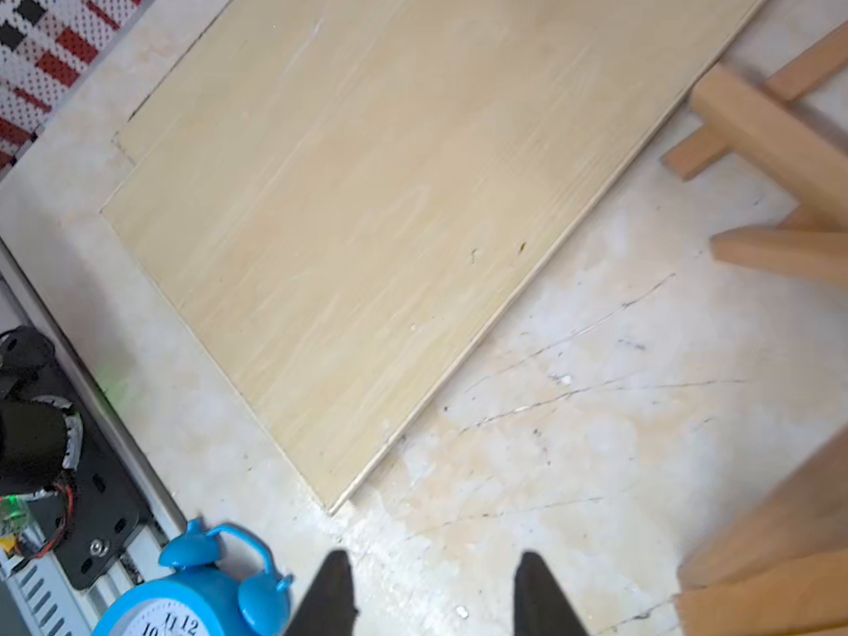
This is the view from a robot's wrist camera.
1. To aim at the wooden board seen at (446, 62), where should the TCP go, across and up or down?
0.6 inches right, 1.3 inches up
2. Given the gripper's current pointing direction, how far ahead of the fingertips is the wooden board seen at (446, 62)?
Approximately 14.4 inches
